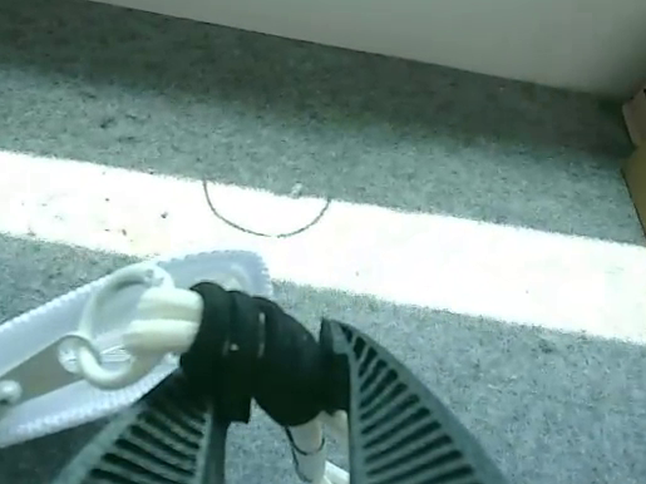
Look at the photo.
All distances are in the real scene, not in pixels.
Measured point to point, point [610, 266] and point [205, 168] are 30.0 centimeters apart.
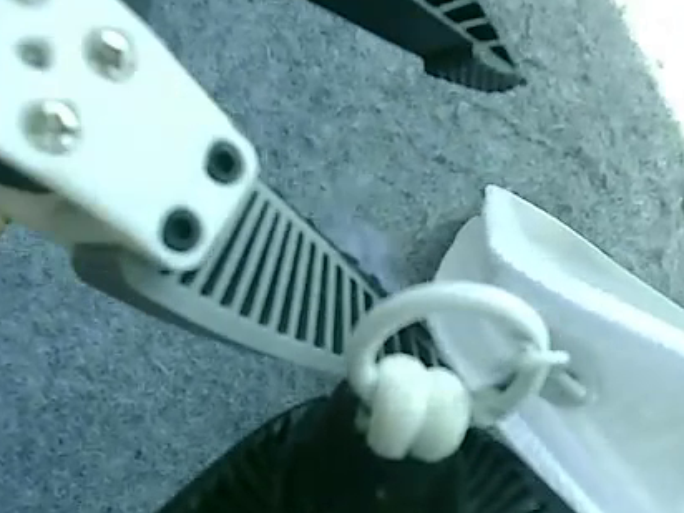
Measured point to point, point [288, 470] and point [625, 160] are 24.7 centimeters apart.
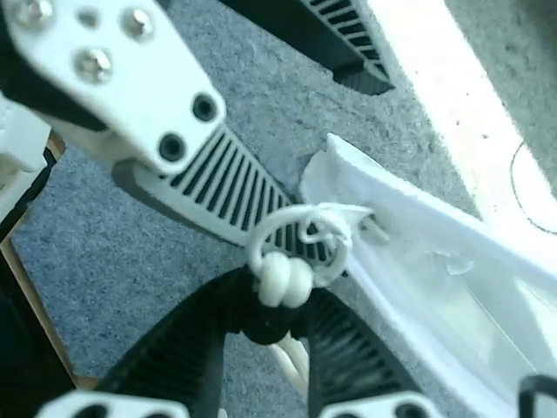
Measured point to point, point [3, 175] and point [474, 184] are 32.7 centimeters apart.
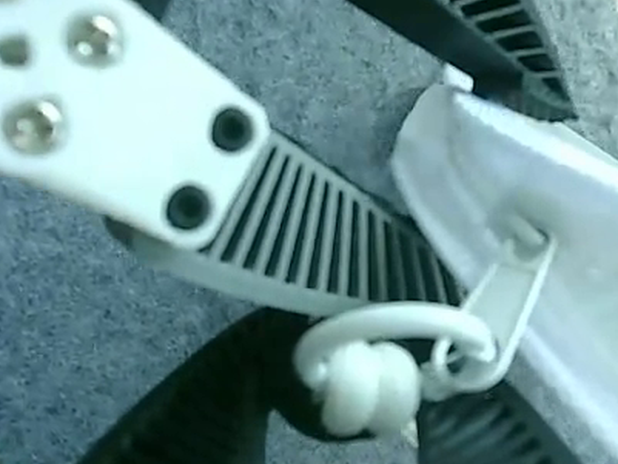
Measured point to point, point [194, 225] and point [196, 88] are 1.6 centimeters apart.
